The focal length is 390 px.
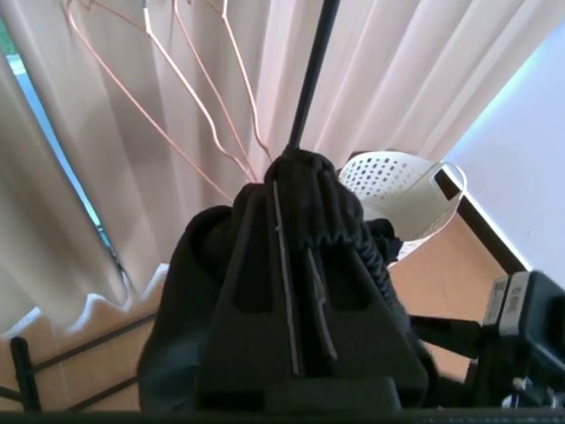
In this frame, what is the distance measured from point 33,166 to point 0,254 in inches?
10.11

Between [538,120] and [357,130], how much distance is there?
64.6 centimetres

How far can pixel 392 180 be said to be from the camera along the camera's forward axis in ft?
5.060

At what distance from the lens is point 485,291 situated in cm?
156.1

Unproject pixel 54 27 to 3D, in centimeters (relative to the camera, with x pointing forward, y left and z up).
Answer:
(51.3, 31.6, 25.6)

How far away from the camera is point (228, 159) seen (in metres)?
0.998

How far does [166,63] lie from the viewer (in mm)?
657

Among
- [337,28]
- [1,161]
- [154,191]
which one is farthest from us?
[154,191]

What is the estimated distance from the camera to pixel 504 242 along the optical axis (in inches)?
62.49

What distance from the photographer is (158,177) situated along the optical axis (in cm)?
89.9

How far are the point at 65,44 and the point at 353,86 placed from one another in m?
0.710

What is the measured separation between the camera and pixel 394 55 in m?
0.946

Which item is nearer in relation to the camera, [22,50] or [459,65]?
[22,50]

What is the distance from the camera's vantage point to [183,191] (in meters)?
0.974

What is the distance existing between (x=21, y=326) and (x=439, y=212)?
58.08 inches

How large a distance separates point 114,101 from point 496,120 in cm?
133.2

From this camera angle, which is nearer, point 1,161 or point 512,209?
point 1,161

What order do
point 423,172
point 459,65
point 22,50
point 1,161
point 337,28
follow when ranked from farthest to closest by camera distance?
point 423,172, point 459,65, point 337,28, point 1,161, point 22,50

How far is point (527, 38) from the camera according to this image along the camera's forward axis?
1188 millimetres

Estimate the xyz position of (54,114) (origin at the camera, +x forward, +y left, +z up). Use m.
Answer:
(0.597, 0.367, 0.157)

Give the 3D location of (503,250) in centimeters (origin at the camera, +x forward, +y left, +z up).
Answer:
(160.5, -88.4, -15.3)

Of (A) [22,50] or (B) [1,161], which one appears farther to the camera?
(B) [1,161]

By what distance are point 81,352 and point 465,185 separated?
1.557m
